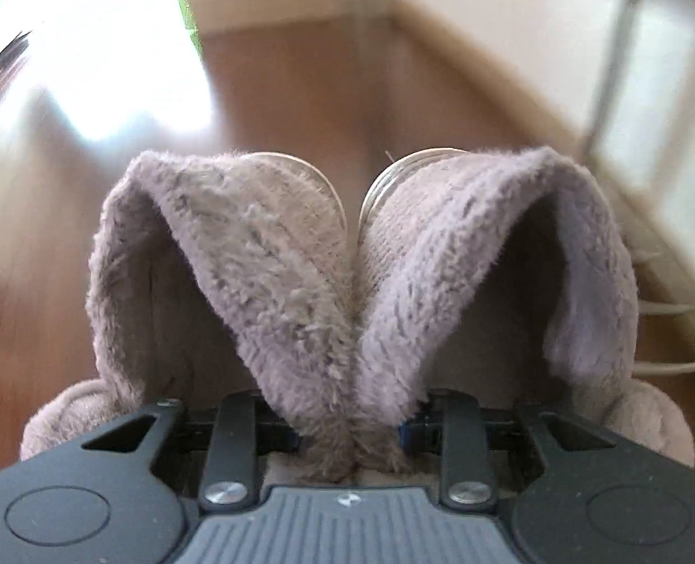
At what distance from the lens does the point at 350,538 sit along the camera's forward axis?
5.0 cm

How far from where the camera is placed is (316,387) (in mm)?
88

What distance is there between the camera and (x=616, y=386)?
9.7 centimetres

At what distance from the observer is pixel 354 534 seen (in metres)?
0.05

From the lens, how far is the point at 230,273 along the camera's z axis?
84 millimetres

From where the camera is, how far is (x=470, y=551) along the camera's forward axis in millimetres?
46

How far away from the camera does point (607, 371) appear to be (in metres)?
0.10

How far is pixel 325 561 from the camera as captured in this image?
45mm

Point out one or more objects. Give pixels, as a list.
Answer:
- metal wire rack (624, 36)
- taupe fuzzy slippers (354, 293)
